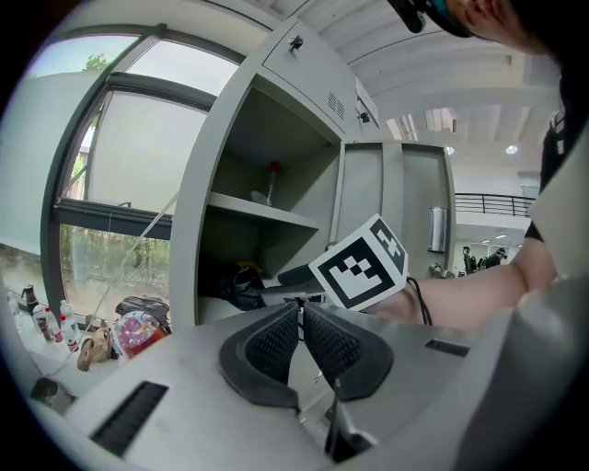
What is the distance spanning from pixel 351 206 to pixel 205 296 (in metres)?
0.383

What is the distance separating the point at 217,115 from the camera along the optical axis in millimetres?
129

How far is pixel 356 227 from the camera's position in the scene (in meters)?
0.283

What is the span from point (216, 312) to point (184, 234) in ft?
0.580

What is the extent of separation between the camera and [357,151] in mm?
294

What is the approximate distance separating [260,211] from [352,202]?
0.645 feet

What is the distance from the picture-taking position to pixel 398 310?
4.67 inches

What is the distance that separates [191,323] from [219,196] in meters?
0.183

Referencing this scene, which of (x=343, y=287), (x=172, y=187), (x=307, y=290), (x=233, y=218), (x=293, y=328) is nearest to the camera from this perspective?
(x=293, y=328)

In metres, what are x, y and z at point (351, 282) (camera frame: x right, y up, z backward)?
(0.049, -0.043, -0.116)

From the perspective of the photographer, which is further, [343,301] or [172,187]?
[172,187]

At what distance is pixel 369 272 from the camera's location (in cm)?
10.8

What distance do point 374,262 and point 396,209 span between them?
0.669 feet

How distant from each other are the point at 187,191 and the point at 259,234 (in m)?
0.481

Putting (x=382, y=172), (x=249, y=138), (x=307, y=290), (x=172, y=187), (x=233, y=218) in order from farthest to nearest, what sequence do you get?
(x=172, y=187), (x=233, y=218), (x=249, y=138), (x=382, y=172), (x=307, y=290)

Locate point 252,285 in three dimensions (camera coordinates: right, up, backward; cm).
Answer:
(-8.7, -10.1, -26.0)

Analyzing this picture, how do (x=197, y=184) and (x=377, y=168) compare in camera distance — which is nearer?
(x=197, y=184)

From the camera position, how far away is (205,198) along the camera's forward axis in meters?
0.141

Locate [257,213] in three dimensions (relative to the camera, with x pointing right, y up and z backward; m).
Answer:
(-0.070, 0.037, -0.241)

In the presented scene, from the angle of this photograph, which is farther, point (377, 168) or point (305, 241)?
point (305, 241)

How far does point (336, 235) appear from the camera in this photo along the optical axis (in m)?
0.302

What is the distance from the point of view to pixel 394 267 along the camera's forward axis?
9.9 centimetres

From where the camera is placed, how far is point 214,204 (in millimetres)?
194
